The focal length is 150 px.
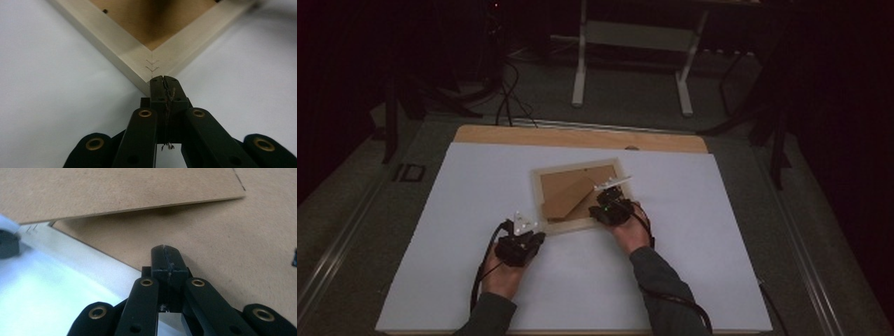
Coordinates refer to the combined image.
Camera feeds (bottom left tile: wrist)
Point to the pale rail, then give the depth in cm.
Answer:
[80,255], 14.2 cm

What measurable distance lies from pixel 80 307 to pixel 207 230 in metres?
0.131

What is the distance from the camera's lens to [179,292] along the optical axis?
80 mm

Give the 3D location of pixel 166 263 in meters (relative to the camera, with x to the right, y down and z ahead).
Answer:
(0.010, 0.006, 0.084)

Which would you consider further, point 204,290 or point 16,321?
point 16,321

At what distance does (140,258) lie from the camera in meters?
0.124

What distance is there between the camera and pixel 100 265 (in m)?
0.136

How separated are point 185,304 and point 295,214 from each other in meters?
0.145

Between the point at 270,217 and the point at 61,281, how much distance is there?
0.656ft

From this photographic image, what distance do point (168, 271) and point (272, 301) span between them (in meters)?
0.096

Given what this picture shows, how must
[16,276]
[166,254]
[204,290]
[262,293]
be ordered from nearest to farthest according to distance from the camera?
[204,290]
[166,254]
[262,293]
[16,276]

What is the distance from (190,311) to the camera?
0.071 meters

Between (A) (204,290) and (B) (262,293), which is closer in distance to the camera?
(A) (204,290)

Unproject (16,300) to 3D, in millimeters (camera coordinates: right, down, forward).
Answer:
(-115, 43, 132)

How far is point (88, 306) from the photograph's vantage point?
62 mm

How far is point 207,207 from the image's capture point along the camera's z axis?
0.152m

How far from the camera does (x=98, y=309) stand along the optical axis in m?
0.061

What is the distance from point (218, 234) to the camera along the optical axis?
0.141 m
